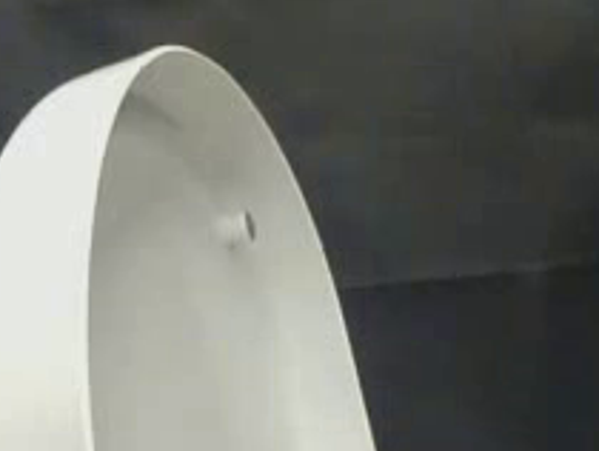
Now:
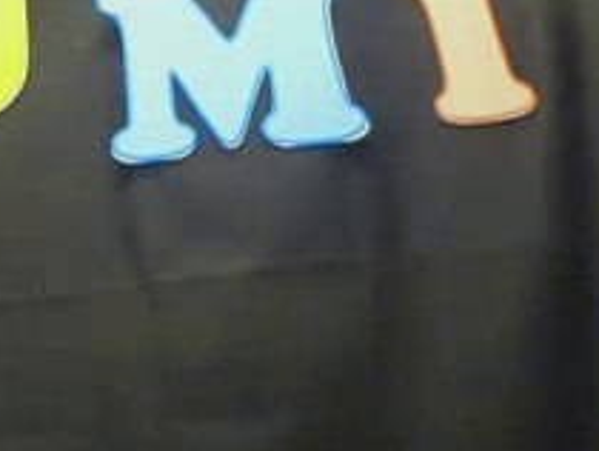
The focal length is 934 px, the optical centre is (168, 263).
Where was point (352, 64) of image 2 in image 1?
out of view
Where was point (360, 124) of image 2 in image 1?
out of view
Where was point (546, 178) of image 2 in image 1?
out of view
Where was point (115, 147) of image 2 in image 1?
out of view
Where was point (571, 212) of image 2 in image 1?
out of view
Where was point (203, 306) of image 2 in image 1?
[560, 2]
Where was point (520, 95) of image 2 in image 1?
out of view
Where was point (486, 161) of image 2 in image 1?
out of view
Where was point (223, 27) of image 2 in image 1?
out of view
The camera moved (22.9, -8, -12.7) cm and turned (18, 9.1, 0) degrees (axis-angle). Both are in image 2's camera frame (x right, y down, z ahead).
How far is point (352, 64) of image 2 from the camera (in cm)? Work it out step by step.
Same point in image 1: out of view, so can't triangulate
Depth by eye ≈ 128.1 cm
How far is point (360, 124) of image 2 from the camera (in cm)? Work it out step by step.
Same point in image 1: out of view, so can't triangulate
Depth by eye ≈ 126.0 cm
